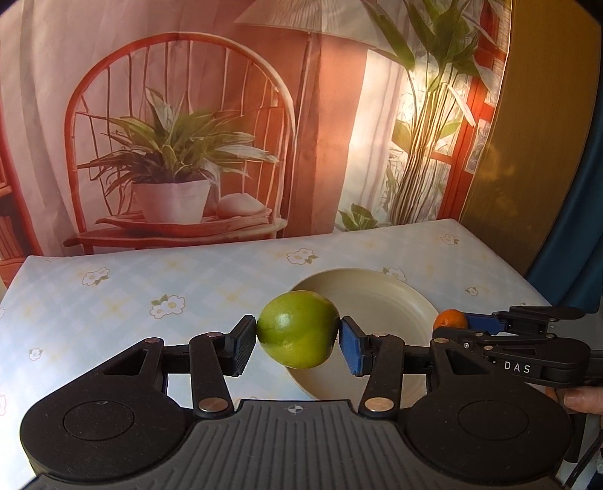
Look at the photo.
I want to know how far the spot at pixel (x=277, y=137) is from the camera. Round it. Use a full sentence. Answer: The range from the camera to the spot at pixel (x=277, y=137) is 44 cm.
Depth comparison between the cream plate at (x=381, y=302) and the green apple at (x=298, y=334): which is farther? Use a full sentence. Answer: For the cream plate at (x=381, y=302) versus the green apple at (x=298, y=334), the deeper object is the cream plate.
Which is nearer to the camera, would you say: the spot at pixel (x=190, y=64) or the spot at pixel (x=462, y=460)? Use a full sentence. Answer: Between the spot at pixel (x=190, y=64) and the spot at pixel (x=462, y=460), the one closer to the camera is the spot at pixel (x=462, y=460).
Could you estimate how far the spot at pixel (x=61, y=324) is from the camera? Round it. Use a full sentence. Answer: From the look of it, the spot at pixel (x=61, y=324) is 25 cm from the camera.
